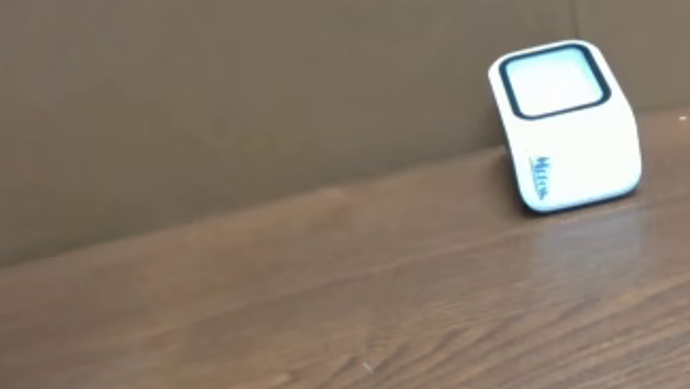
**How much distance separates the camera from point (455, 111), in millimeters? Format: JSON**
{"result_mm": 624}

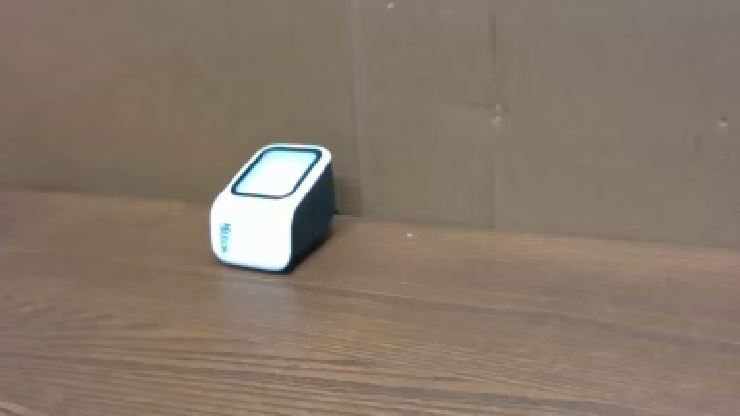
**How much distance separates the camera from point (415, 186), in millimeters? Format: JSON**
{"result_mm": 671}

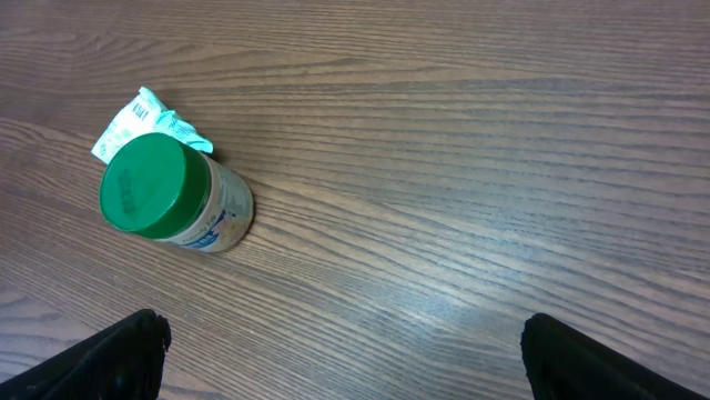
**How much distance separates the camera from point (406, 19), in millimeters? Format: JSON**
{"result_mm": 310}

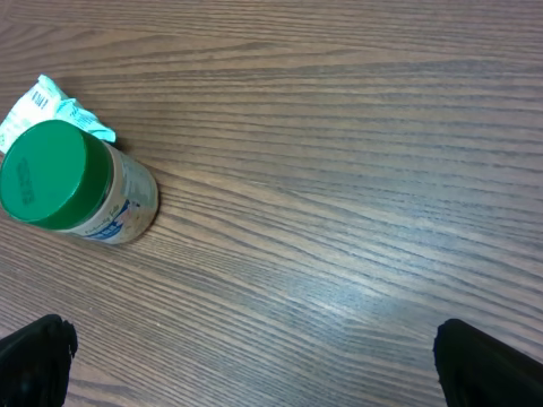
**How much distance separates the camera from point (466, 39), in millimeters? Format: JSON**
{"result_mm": 262}

